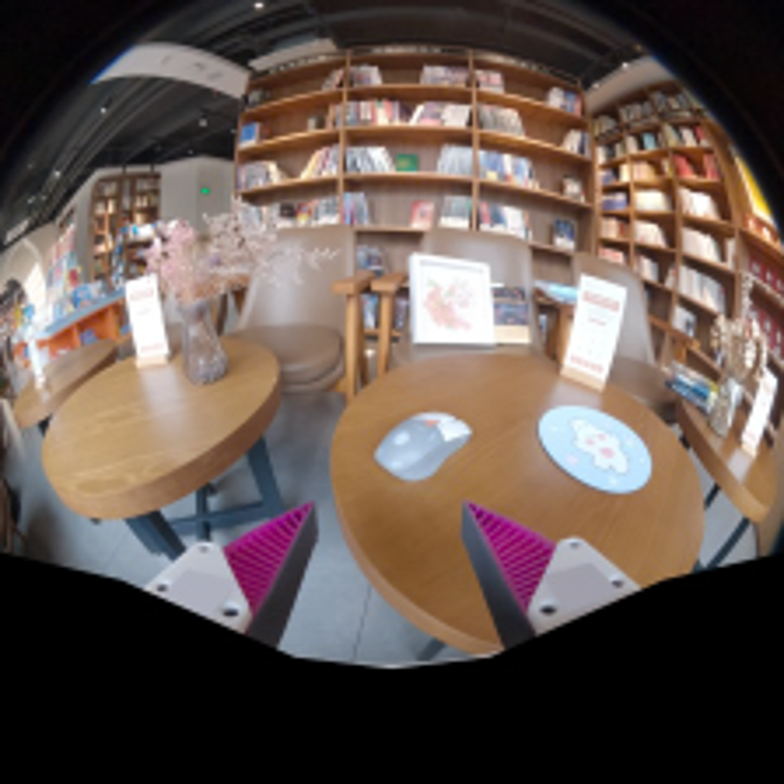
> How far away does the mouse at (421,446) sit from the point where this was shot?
Around 32.4 centimetres.
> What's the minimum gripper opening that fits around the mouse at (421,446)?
Around 5.9 centimetres.
